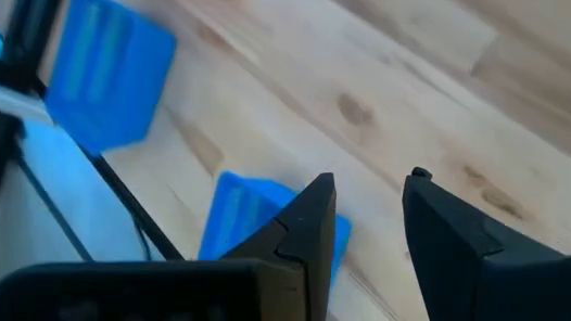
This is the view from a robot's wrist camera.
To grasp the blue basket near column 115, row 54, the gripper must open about 11.6 centimetres.
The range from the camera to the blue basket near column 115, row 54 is 36.1 centimetres.
